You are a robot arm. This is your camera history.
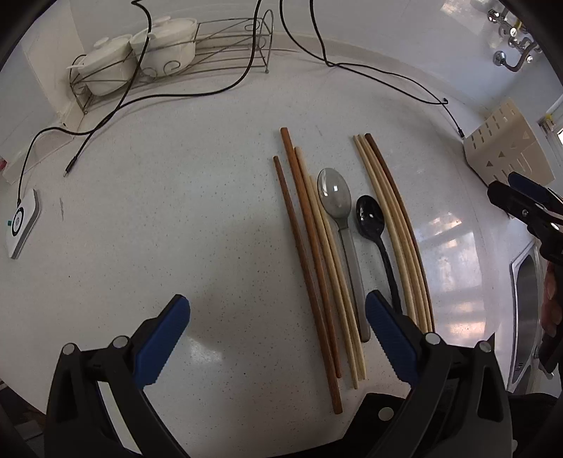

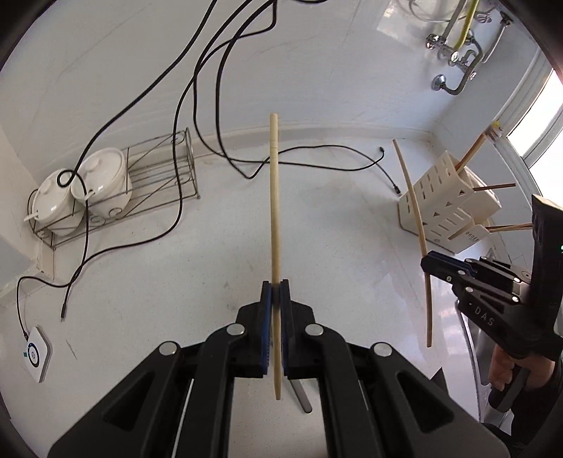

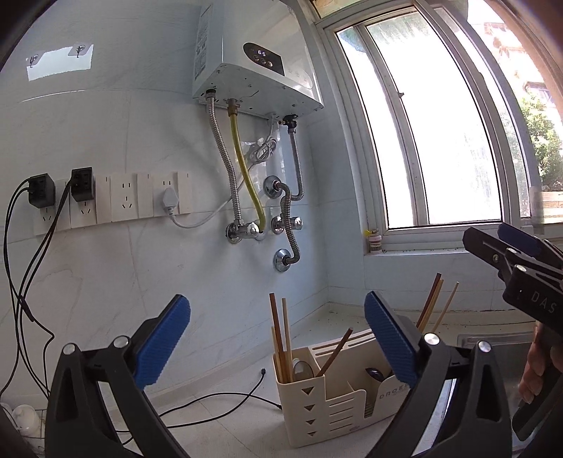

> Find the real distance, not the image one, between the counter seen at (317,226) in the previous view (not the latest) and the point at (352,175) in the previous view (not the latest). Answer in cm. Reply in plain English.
Around 15.8 centimeters, point to point.
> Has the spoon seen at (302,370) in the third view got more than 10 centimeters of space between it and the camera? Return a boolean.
true
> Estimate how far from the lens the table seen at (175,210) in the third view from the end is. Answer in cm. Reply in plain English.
Roughly 17.6 centimeters.
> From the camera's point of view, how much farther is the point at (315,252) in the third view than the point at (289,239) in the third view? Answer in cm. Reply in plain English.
Looks like 19.4 centimeters.
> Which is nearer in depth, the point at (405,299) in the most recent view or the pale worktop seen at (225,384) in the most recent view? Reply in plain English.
That's the pale worktop seen at (225,384) in the most recent view.
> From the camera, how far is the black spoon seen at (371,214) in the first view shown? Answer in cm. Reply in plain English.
Somewhere near 18.8 centimeters.
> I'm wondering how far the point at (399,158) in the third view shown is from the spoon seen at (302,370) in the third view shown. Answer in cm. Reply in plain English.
About 67.4 centimeters apart.
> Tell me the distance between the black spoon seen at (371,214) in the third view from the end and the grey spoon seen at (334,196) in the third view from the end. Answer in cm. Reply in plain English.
The distance is about 3.9 centimeters.
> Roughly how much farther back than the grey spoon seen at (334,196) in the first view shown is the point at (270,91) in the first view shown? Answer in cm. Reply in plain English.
Just about 5.0 centimeters.
